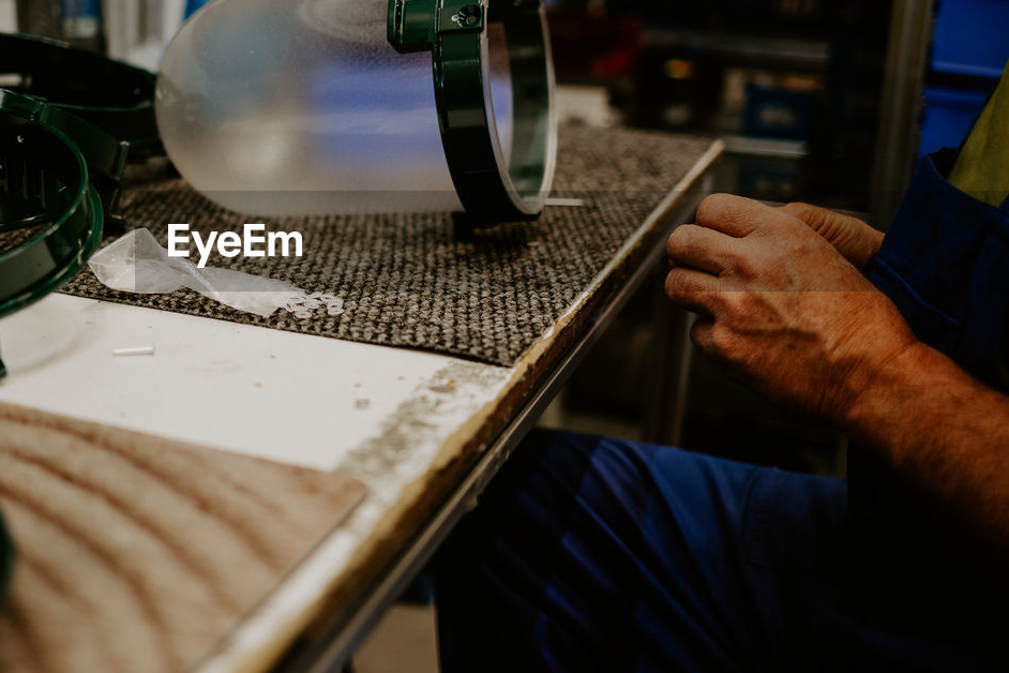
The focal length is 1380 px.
If I'm looking through this camera, how far away is the green plastic ring part near (464, 72), in m? Format: JSON
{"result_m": 0.966}
how long the plastic scrap piece in real life
Give it in m. Format: JSON
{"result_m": 0.178}
